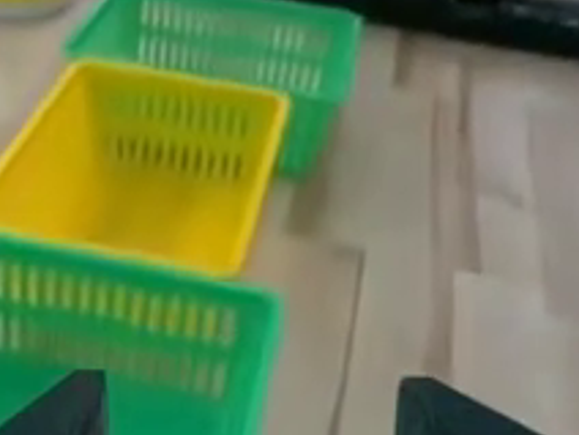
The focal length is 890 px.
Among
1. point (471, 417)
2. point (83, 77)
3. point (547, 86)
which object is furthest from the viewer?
point (547, 86)

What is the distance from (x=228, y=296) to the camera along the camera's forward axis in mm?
325

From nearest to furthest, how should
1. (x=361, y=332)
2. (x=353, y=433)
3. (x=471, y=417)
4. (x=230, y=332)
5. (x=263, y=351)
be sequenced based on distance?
(x=471, y=417) < (x=263, y=351) < (x=230, y=332) < (x=353, y=433) < (x=361, y=332)

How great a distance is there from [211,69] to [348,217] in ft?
0.503

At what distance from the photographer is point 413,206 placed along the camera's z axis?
49.2cm

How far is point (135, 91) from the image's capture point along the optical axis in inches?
17.94

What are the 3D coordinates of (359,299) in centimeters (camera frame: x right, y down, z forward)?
(3.1, 3.9, 42.1)

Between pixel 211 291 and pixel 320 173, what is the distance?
7.60 inches

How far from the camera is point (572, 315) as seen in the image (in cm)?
43.4

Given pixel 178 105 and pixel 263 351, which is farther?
pixel 178 105

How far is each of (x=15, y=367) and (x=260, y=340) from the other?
10.7 cm

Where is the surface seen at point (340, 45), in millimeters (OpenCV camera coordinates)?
(28, -102, 539)

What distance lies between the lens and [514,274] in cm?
45.4

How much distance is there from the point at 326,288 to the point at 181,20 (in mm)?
221

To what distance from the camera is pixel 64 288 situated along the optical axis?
0.332 metres

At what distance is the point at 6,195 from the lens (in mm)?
369

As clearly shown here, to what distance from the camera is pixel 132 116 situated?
0.462m

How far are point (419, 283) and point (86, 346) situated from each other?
0.173 meters

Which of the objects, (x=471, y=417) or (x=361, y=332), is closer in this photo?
(x=471, y=417)

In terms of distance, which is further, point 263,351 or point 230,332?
point 230,332

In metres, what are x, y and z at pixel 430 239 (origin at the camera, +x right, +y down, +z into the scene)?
(0.070, 0.012, 0.468)

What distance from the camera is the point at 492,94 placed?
2.011 ft

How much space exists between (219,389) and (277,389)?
0.032 meters
